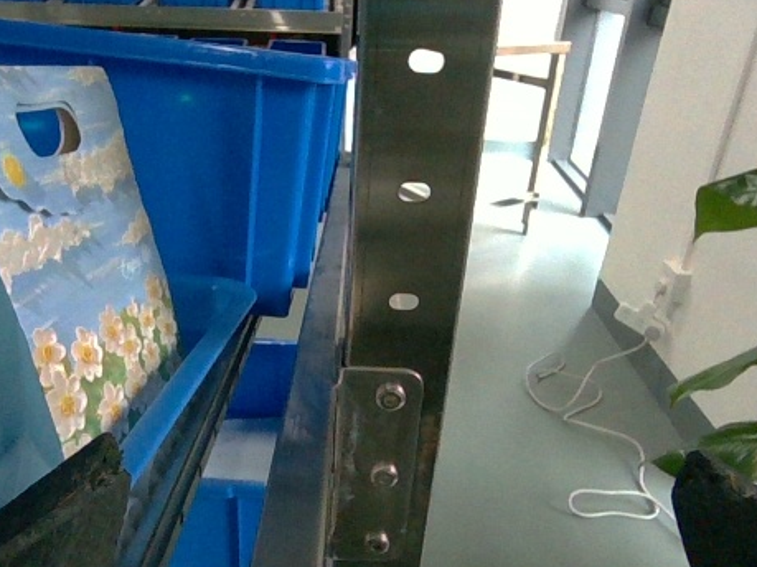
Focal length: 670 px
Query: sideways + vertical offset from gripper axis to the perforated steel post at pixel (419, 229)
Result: Right by 2 centimeters, down by 3 centimeters
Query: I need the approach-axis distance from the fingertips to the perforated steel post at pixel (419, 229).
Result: 16 centimeters
